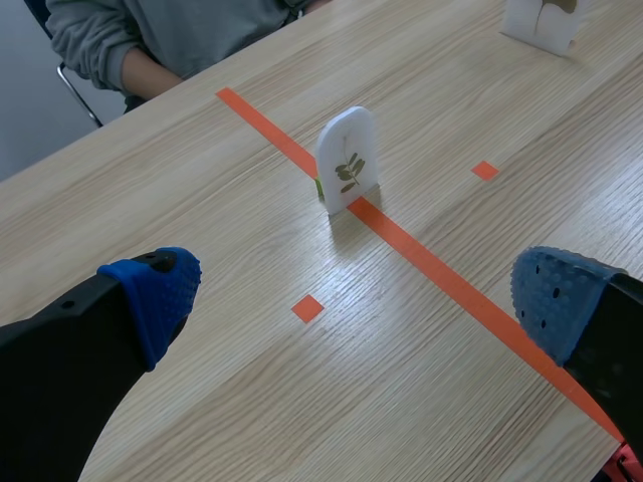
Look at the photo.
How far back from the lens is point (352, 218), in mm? I'd say 359 millimetres.
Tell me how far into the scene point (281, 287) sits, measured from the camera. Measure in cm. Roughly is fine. About 34 centimetres.
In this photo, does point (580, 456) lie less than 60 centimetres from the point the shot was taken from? yes
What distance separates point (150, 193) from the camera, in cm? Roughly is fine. Maybe 42 centimetres.
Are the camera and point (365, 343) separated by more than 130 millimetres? yes
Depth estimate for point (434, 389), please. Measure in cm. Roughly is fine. It's 28 centimetres away.
